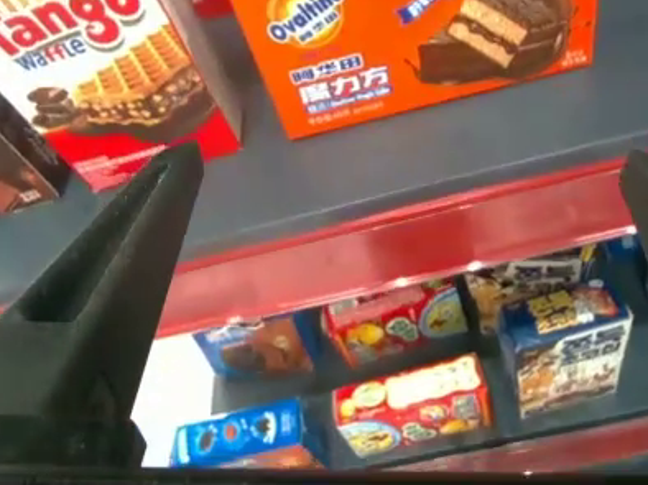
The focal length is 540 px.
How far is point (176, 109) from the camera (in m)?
0.28
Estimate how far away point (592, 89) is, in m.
0.28
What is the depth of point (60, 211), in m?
0.32
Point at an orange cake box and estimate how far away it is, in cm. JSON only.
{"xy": [413, 0], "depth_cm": 25.7}
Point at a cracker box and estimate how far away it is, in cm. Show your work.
Location: (425, 403)
Edges: (336, 425), (486, 388)
Size in pixels = sqrt((486 - 336)^2 + (425 - 388)^2) = 154 px
Physical size: about 15.3 cm
Depth = focal length * physical size / size in pixels = 540 * 15.3 / 154 = 53.6 cm
